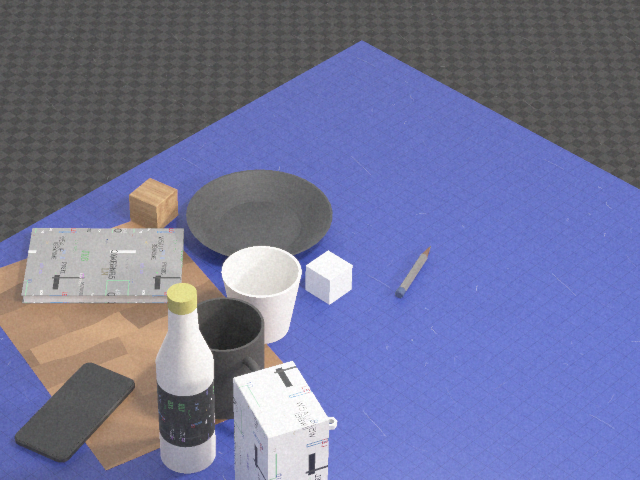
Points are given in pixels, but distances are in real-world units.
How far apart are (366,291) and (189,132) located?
161.9 centimetres

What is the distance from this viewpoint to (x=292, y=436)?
71.45 inches

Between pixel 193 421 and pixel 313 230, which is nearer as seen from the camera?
pixel 193 421

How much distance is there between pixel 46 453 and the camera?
6.559 ft

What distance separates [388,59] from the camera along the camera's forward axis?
262.0 cm

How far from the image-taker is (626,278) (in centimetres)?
225.5

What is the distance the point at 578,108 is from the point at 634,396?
1851mm

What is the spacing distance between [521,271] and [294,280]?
11.81 inches

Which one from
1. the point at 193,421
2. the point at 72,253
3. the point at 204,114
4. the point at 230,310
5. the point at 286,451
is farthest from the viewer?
the point at 204,114

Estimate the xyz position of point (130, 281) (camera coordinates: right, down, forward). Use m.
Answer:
(-0.227, 0.050, 2.215)

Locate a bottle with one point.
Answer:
(185, 387)

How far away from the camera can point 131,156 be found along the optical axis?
12.211ft

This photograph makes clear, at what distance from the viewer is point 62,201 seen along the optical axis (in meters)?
3.604

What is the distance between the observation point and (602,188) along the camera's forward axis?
7.857ft

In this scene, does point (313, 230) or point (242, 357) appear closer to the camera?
point (242, 357)

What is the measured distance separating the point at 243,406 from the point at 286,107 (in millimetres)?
753

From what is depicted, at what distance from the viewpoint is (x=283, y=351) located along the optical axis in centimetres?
214.3

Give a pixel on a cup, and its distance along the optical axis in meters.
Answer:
[265, 285], 2.182 meters

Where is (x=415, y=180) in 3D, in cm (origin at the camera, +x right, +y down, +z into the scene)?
(12.4, -7.7, 240.1)
